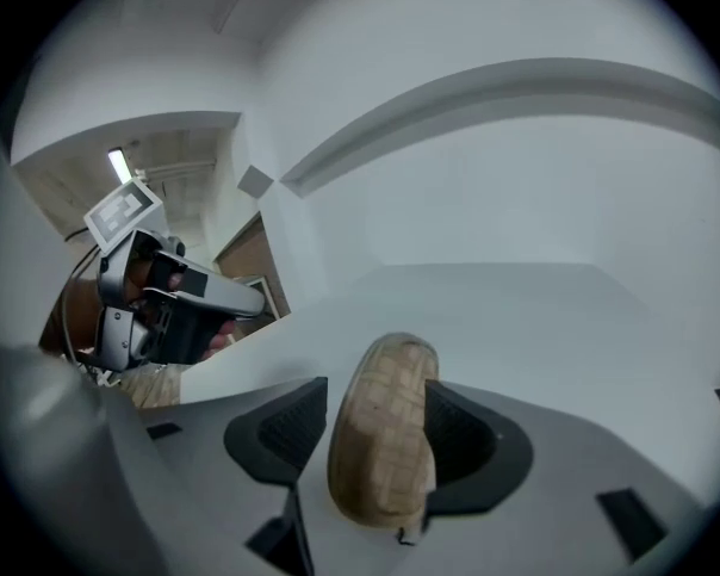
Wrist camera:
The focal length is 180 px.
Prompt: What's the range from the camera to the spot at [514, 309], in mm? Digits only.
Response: 342

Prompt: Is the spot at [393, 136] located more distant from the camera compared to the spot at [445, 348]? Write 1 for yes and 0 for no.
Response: 1

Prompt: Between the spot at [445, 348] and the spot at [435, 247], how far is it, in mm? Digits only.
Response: 659

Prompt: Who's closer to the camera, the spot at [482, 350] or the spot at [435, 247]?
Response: spot at [482, 350]

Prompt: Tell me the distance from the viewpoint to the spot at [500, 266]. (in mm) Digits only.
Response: 617

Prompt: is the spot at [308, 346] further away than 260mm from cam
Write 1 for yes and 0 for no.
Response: 1

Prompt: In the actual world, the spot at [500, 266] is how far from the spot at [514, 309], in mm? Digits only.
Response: 371

